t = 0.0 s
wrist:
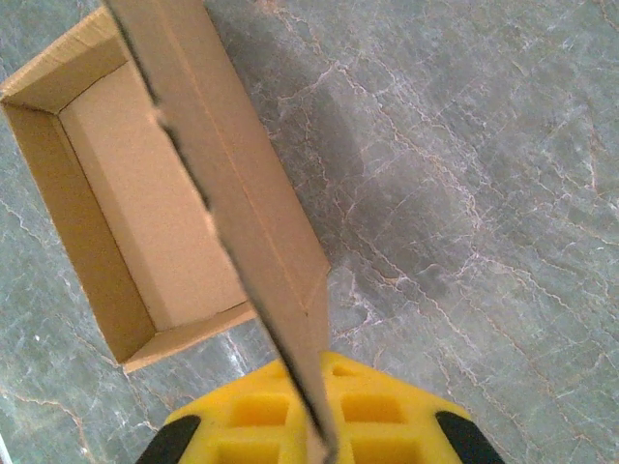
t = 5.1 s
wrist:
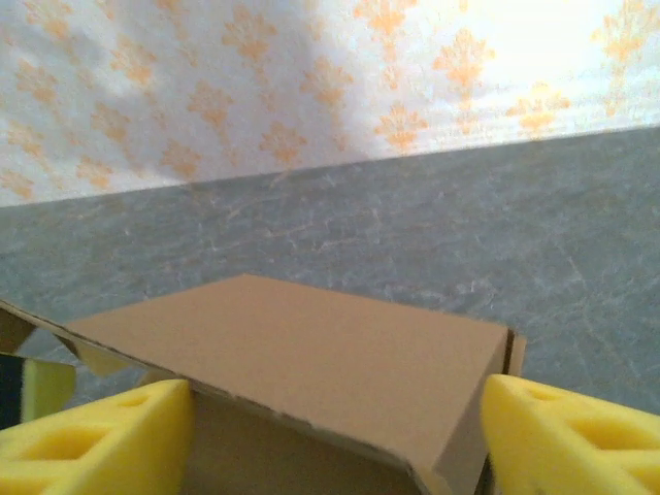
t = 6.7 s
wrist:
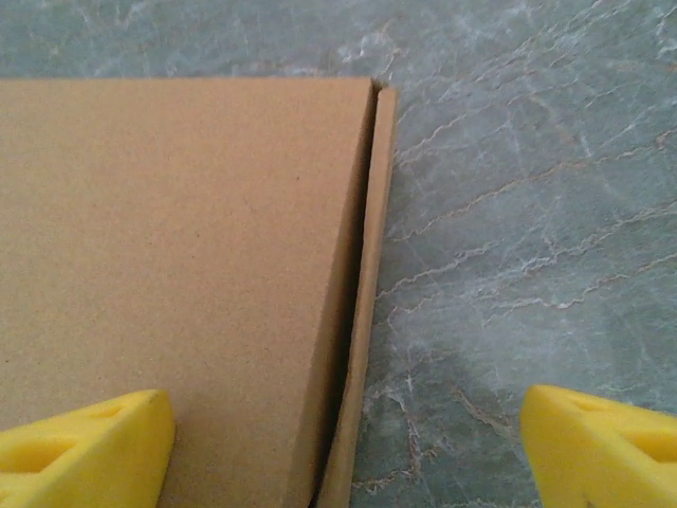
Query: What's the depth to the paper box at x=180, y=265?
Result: 0.116 meters
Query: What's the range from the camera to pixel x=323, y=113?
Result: 0.133 meters
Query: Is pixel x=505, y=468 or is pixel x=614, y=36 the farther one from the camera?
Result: pixel x=614, y=36
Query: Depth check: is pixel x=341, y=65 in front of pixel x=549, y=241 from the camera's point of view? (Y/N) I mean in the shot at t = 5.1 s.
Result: N
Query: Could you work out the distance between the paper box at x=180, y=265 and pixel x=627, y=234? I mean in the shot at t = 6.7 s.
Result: 0.151 meters
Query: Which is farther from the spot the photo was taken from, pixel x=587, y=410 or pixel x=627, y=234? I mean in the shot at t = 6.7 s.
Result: pixel x=627, y=234
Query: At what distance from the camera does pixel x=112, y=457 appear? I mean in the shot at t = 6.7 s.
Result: 0.071 meters
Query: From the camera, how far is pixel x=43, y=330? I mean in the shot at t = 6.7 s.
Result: 0.112 meters
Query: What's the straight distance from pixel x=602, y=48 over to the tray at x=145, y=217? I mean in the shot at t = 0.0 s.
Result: 0.297 meters
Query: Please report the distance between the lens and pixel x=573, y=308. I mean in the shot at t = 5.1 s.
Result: 0.268 meters
